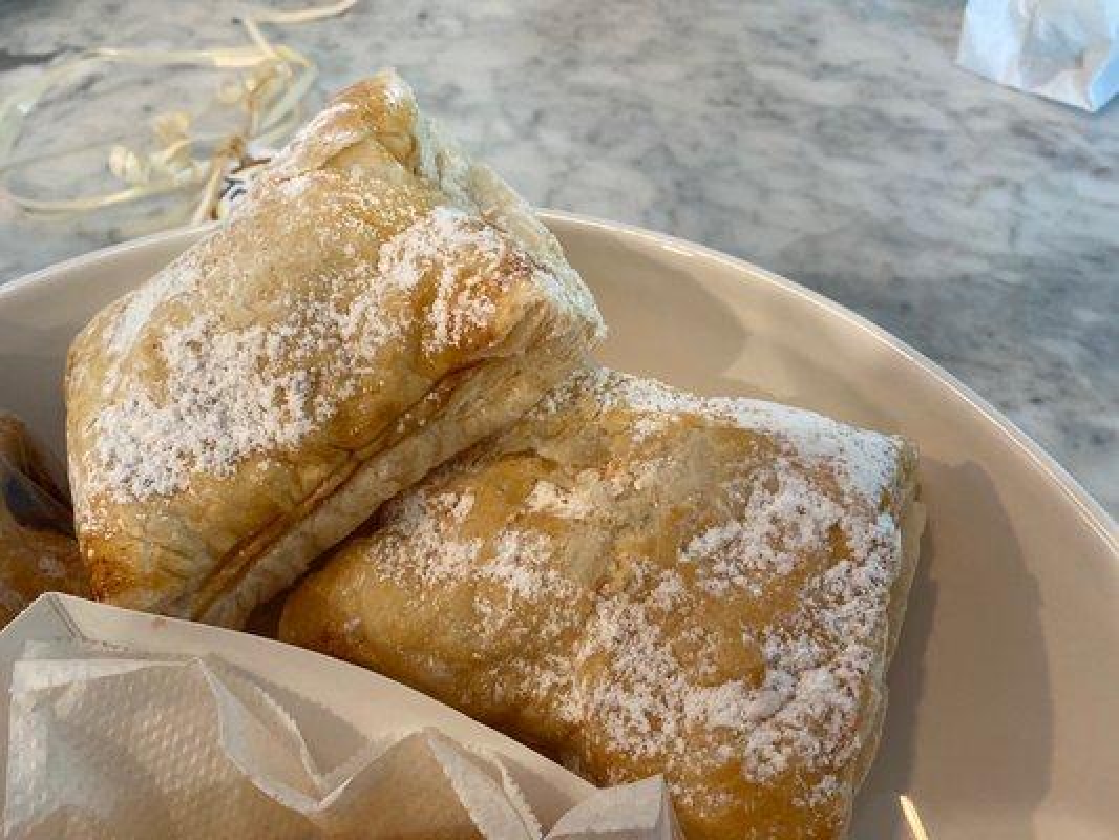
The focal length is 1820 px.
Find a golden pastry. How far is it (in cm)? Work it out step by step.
Pixel: (311, 362)
Endpoints: (89, 563), (504, 185)
Apparent span = √((504 - 89)² + (563 - 185)²) = 561 px
Physical span ≈ 9.5 cm
Distance = focal length · physical span / apparent span = 1820 · 9.5 / 561 = 30.8 cm
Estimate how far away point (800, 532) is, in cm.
30.4
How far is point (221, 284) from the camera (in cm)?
31.1
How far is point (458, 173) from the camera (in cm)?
34.3
